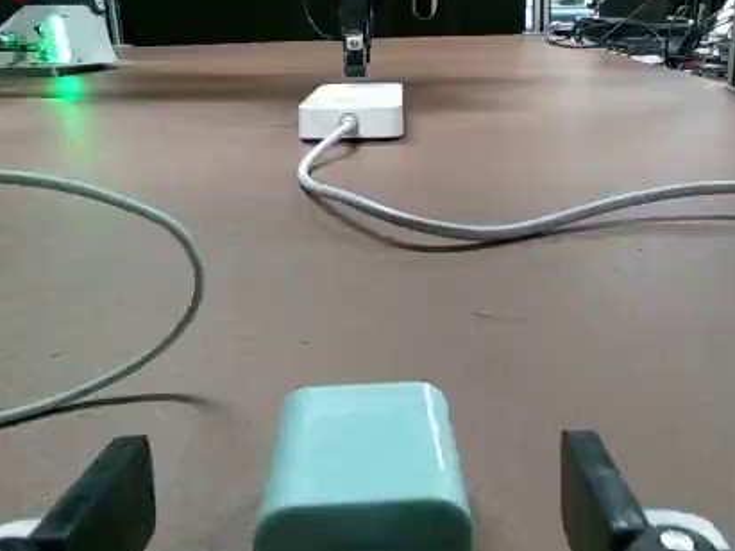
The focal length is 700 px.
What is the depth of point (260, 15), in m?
1.858
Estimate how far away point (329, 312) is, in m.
0.269
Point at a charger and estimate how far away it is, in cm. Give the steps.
Location: (365, 480)
Edge pixels: (262, 502), (468, 499)
Size in pixels = √((468 - 262)² + (502 - 499)²) = 206 px
True size ≈ 4.0 cm
Distance = focal length · true size / size in pixels = 700 · 4.0 / 206 = 13.6 cm
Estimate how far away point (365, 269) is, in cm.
30.9
